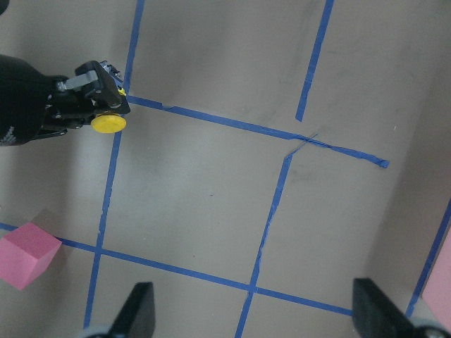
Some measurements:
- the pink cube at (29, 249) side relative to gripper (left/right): left
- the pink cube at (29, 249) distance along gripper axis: 0.290 m
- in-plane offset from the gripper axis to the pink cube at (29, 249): left 0.294 m, down 0.086 m
